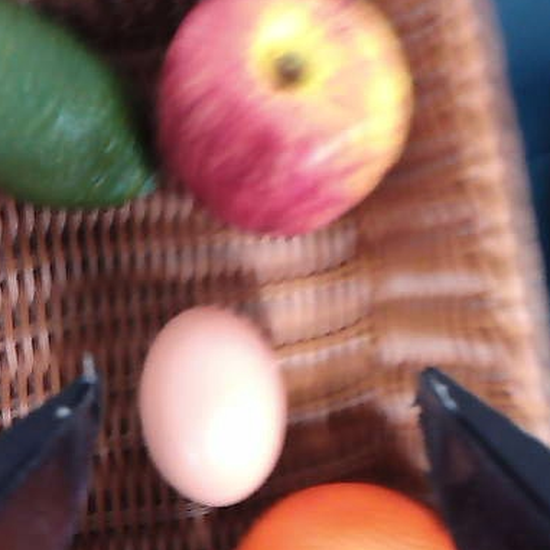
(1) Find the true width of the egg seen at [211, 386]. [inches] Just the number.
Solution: 1.8
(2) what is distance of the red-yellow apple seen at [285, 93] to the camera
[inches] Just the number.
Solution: 6.6
